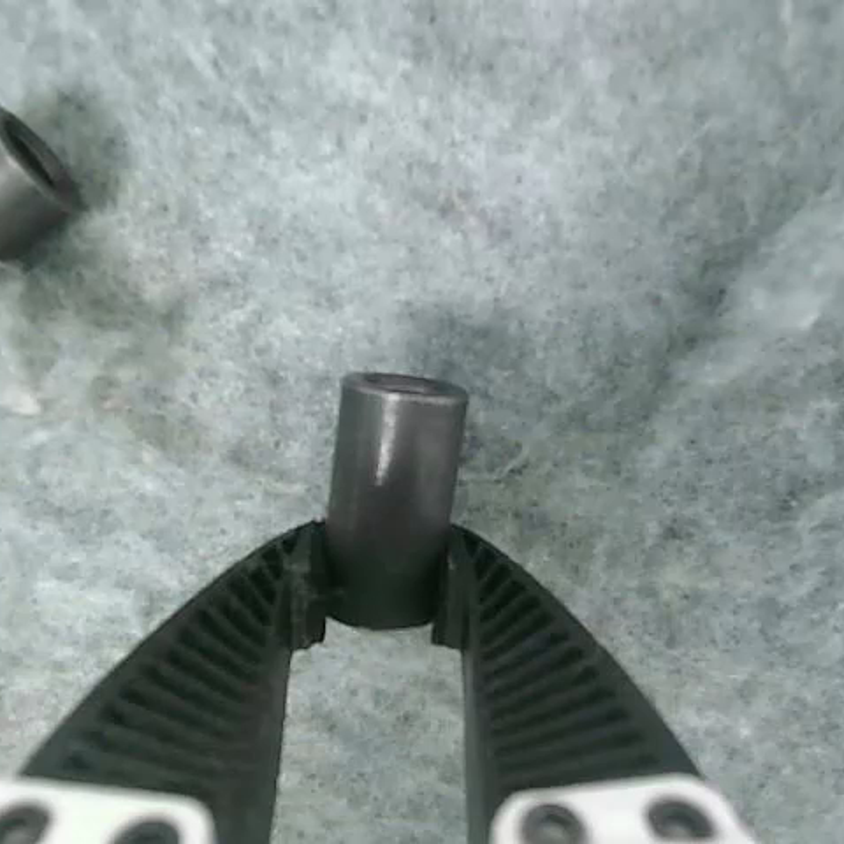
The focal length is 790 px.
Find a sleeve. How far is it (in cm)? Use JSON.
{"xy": [392, 473], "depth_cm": 11.3}
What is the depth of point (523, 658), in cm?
9.9
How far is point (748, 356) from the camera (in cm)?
12.8
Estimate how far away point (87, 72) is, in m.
0.119
